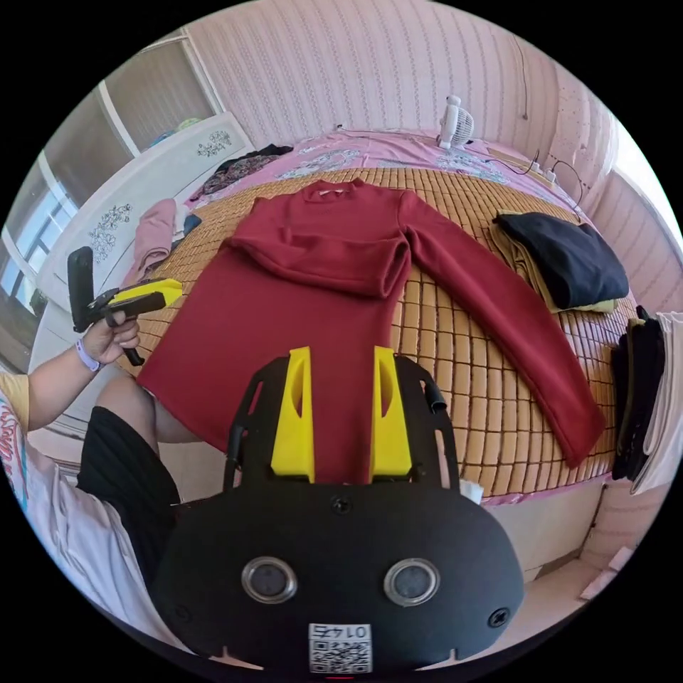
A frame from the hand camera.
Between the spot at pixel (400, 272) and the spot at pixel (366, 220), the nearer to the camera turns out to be the spot at pixel (400, 272).
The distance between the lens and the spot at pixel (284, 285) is 0.295 m.
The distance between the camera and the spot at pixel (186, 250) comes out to 0.478 m.
